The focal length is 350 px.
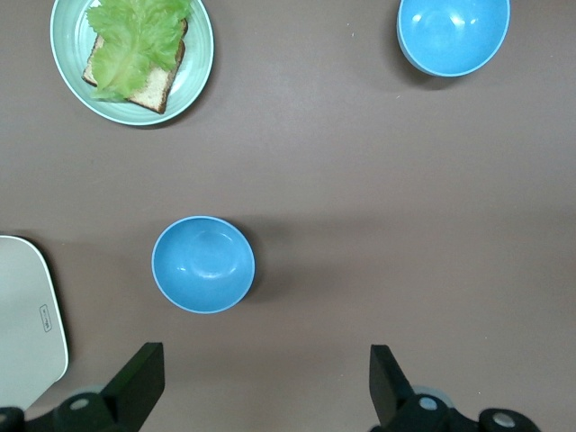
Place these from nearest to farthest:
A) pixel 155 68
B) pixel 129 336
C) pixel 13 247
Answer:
1. pixel 155 68
2. pixel 13 247
3. pixel 129 336

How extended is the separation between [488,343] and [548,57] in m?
0.424

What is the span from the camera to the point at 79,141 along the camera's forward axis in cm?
47.6

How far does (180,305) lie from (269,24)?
391 millimetres

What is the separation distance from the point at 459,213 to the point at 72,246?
0.566 m

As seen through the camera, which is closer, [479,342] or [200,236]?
[200,236]

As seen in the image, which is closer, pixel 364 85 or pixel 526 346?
pixel 364 85

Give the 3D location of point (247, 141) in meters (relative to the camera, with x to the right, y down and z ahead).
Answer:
(-0.059, -0.108, 0.482)

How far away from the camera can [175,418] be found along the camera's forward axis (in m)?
0.562

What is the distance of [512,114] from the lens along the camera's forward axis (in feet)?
1.577

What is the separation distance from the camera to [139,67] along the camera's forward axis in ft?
1.412

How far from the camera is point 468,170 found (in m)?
0.494

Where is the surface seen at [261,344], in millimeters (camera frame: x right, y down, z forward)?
(-46, 193, 539)

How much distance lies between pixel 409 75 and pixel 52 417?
502 millimetres

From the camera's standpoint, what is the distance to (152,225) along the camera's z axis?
1.644ft

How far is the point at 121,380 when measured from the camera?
4.64 inches

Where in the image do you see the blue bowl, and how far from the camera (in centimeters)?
(202, 265), 50.0 centimeters

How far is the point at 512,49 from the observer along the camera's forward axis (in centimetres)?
46.5
